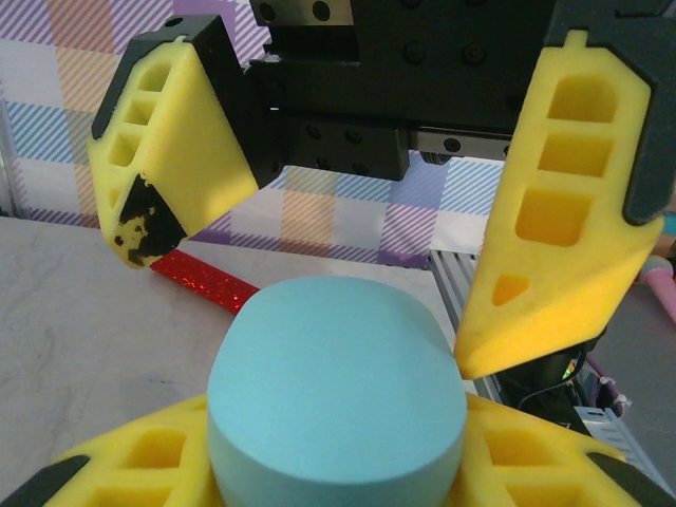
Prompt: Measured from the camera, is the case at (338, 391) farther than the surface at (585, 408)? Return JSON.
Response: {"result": false}

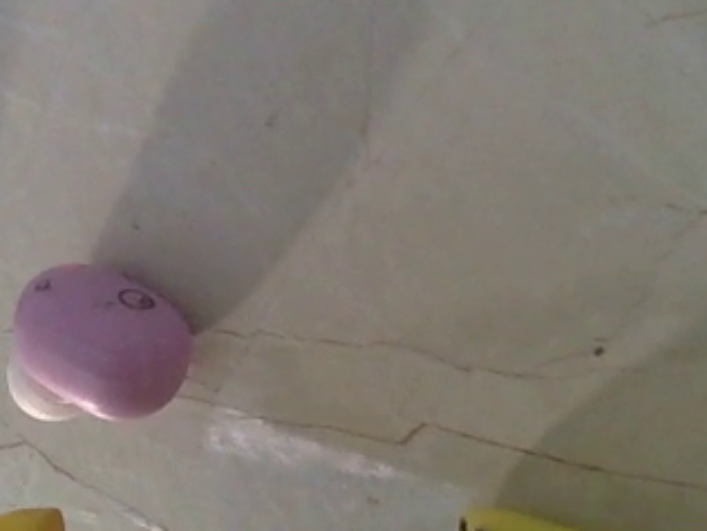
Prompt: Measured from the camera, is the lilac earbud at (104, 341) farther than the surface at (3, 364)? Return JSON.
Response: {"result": false}

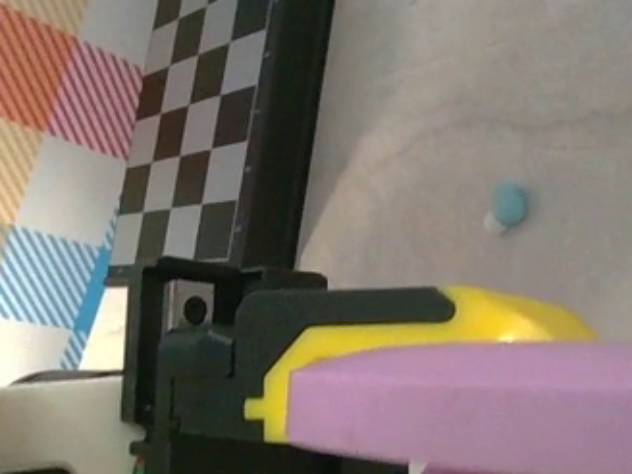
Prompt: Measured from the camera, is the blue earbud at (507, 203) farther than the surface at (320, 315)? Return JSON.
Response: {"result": true}

